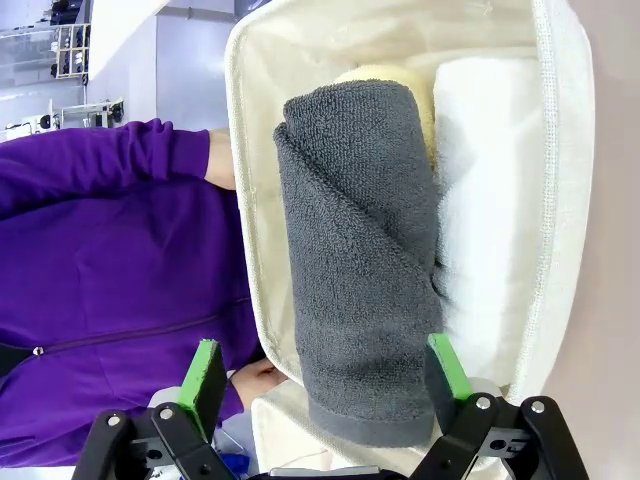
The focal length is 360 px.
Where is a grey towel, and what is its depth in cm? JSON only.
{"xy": [358, 190], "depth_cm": 16.9}
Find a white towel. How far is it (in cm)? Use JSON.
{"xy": [487, 99], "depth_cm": 17.3}
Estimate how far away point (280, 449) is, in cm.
33.6
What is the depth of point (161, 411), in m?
0.093
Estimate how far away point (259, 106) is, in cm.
25.7
